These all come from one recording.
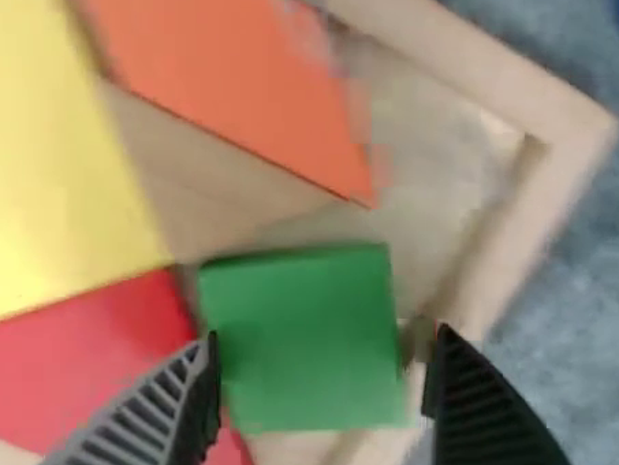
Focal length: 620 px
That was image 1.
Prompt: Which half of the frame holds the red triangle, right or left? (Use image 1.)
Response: left

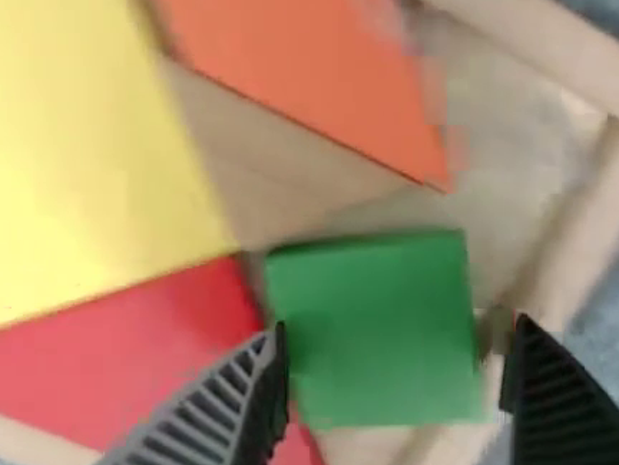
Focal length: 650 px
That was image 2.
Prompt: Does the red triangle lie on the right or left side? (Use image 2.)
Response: left

